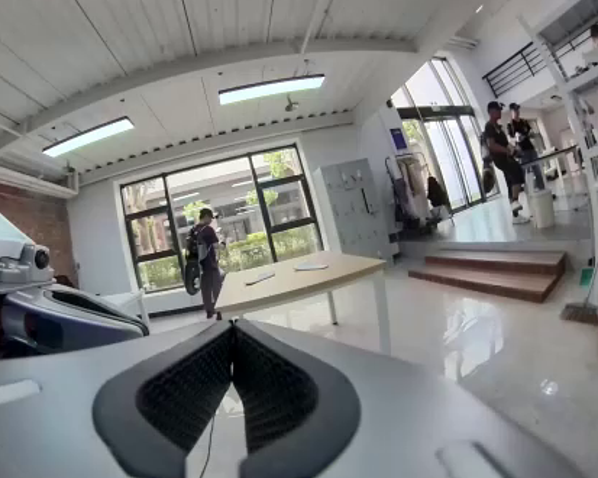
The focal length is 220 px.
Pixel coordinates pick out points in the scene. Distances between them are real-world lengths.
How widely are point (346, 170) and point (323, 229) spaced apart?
3.565 feet

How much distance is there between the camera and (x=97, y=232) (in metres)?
2.787

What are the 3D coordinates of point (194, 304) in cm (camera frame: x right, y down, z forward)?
(-166.4, 113.7, 328.3)

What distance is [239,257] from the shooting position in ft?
12.575

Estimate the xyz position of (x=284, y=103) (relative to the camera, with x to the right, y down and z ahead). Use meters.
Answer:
(-0.135, -2.052, 2.985)

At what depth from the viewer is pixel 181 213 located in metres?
3.505

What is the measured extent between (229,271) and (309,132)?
9.691 ft

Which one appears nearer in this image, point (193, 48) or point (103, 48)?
point (103, 48)

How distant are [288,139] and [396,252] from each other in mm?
2840

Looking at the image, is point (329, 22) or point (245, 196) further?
point (245, 196)

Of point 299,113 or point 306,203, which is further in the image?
point 306,203

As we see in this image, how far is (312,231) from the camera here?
4167 mm

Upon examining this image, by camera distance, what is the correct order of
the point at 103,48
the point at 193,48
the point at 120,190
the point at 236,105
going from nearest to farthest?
the point at 103,48, the point at 193,48, the point at 236,105, the point at 120,190

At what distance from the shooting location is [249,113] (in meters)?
2.950

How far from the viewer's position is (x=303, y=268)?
1586 millimetres

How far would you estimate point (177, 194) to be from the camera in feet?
11.395

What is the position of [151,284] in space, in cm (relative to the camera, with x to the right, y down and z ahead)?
(-260.1, 90.5, 333.3)

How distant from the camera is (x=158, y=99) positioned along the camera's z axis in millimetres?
1832

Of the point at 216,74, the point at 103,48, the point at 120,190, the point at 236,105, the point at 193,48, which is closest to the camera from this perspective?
the point at 103,48

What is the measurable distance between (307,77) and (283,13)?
69.5 centimetres

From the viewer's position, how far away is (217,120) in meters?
2.838

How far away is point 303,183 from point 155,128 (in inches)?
107.16

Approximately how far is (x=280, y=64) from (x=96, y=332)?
111.35 inches
